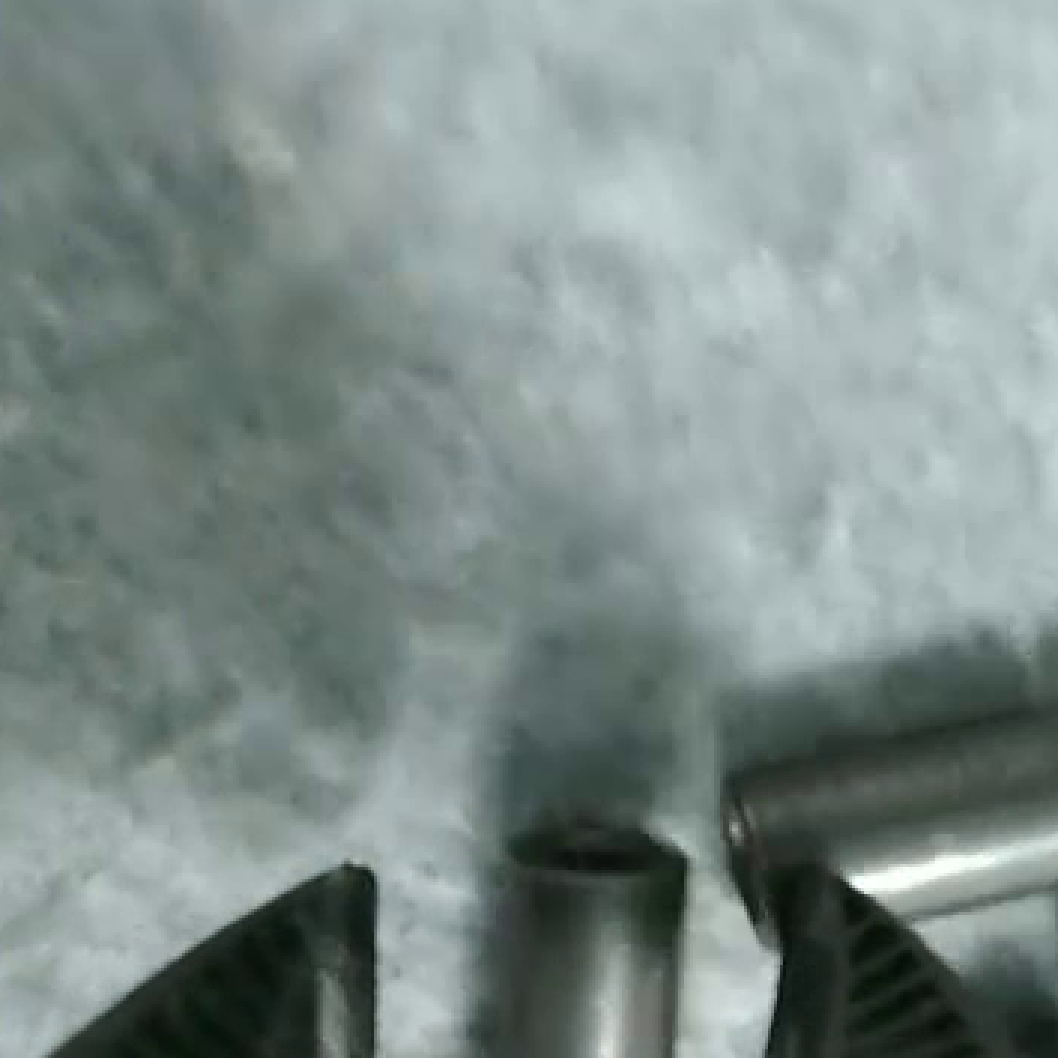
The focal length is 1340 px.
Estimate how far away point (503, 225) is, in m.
0.109
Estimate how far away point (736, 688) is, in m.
0.117
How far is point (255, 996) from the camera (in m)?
0.102
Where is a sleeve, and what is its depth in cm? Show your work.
Location: (584, 1029)
Edge pixels: (494, 1021), (676, 1035)
Apparent size = √((676 - 494)² + (1035 - 1021)²) = 183 px
Actual size ≈ 1.5 cm
Distance from the camera = focal length × actual size / apparent size = 1340 × 1.5 / 183 = 11.0 cm
